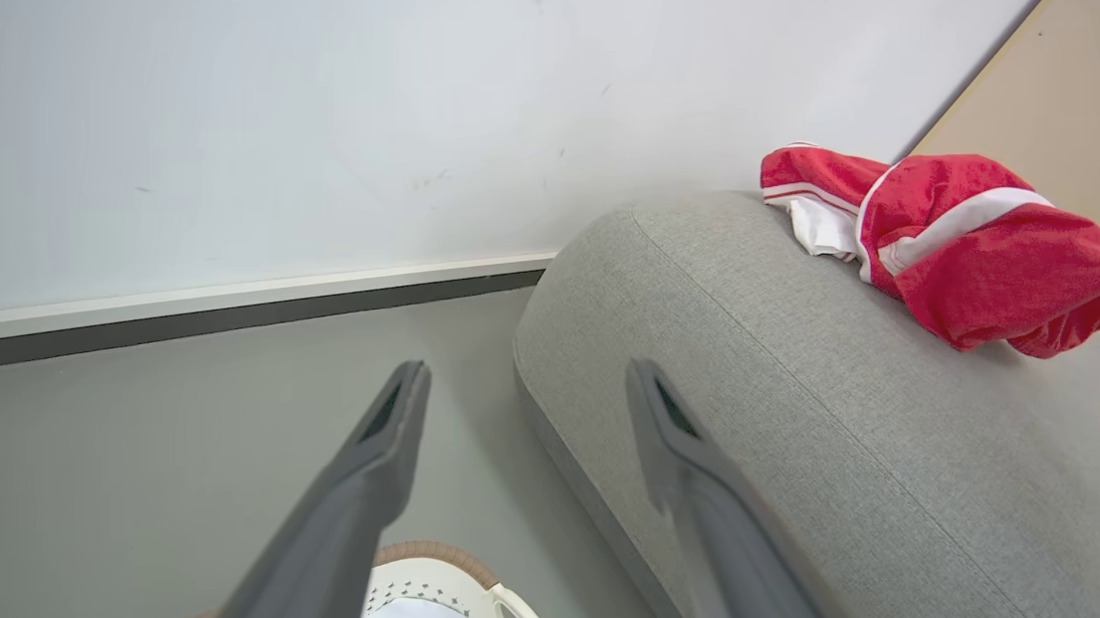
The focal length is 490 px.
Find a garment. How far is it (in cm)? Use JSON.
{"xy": [1004, 268], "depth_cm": 33.9}
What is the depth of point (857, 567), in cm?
31.4
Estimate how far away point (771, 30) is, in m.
0.715
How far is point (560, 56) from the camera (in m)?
0.566
